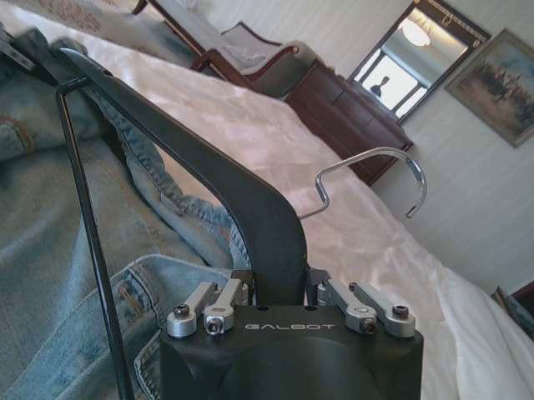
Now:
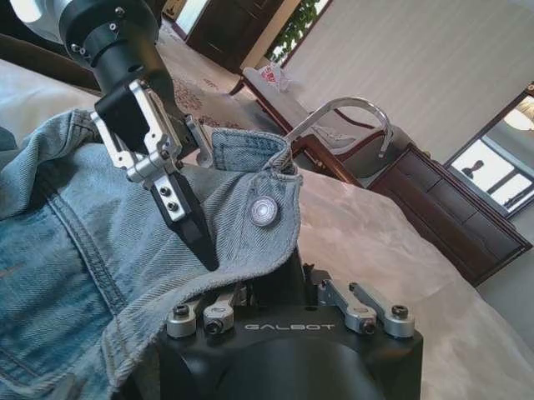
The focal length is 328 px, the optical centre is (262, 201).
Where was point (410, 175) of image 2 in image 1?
[317, 90]
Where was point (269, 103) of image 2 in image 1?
[177, 24]
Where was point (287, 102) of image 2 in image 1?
[196, 20]
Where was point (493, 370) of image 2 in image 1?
[342, 210]
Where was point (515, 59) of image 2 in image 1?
out of view
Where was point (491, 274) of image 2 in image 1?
[384, 171]
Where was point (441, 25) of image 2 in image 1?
out of view
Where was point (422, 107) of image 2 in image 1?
[328, 22]
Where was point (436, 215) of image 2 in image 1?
[341, 125]
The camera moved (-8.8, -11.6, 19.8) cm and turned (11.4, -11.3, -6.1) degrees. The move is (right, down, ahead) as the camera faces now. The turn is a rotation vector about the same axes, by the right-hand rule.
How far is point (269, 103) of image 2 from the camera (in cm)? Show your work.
In image 1: (177, 24)
Lens distortion: small
Without the rotation = (177, 24) rotated by (-11.4, 11.3, 6.1) degrees = (261, 100)
Disparity in x = 261 − 269 = -8 px, too small to triangulate
Estimated depth ≈ 346.3 cm
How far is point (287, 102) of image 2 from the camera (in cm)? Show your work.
In image 1: (196, 20)
Lens distortion: small
Without the rotation = (196, 20) rotated by (-11.4, 11.3, 6.1) degrees = (279, 97)
Disparity in x = 279 − 287 = -8 px, too small to triangulate
Estimated depth ≈ 352.8 cm
